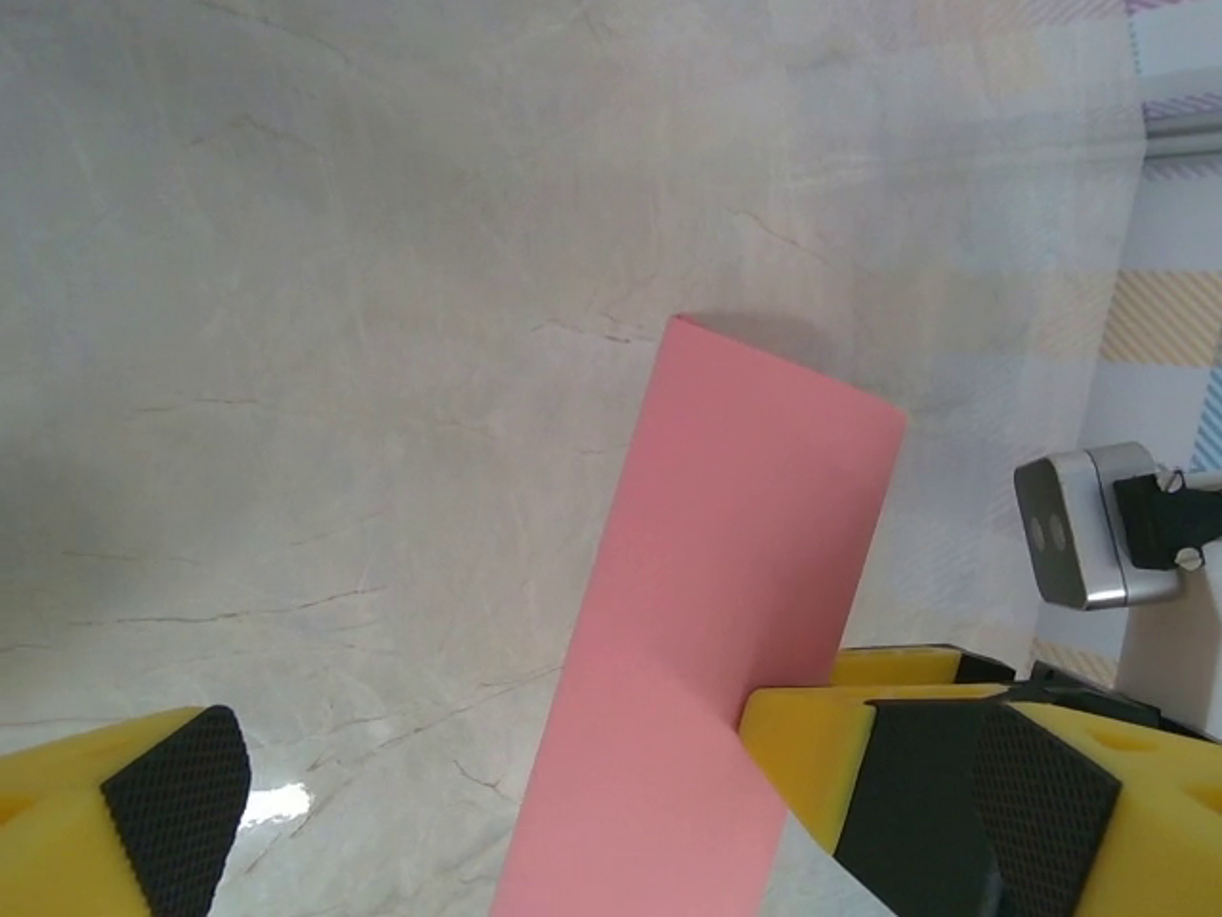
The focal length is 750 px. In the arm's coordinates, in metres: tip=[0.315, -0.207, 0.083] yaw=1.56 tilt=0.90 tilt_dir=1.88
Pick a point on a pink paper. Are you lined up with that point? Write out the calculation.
Pink paper: at (757, 469)
Where the gripper would land if it went straight down: (329, 612)
Error right in the picture ≈ 0.111 m
Error up in the picture ≈ 0.009 m
Picture right, in the arm's axes = (cos(yaw), sin(yaw)) = (cos(1.56), sin(1.56)) = (0.011, 1.000)
Picture up, in the arm's axes = (-sin(yaw), cos(yaw)) = (-1.000, 0.011)
Move = error right × picture right + error up × picture up = 0.111 × (0.011, 1.000) + 0.009 × (-1.000, 0.011) = (-0.008, 0.111) m
Goal = tip + move = (0.315, -0.207) + (-0.008, 0.111) = (0.307, -0.096) m
Distance to move = √((-0.008)² + 0.111²) = 0.111 m
Lined up (within 0.02 m)? 0.111 ≥ 0.02, so no
